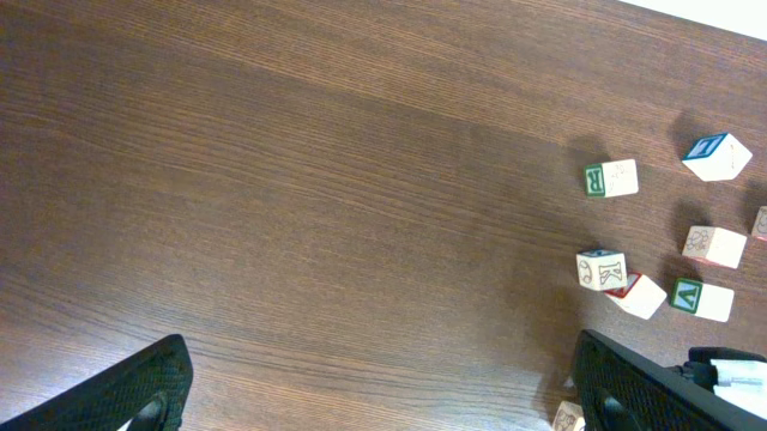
Query: Looking at the gripper camera image, is the bottom block @ <704, 299> wider than 2 inches?
Options: No | Yes
Result: No
Query: Camera directions only: what left/right, up/down and forward/back move takes the top block @ <717, 157> to the bottom block @ <704, 299>?
Options: left: 0 inches, down: 5 inches and forward: 0 inches | left: 0 inches, up: 5 inches and forward: 0 inches
Result: left: 0 inches, down: 5 inches and forward: 0 inches
Query: Suppose the fingers open to 3 inches. Is the top block @ <717, 157> too wide to slip between them?
Options: No | Yes
Result: No
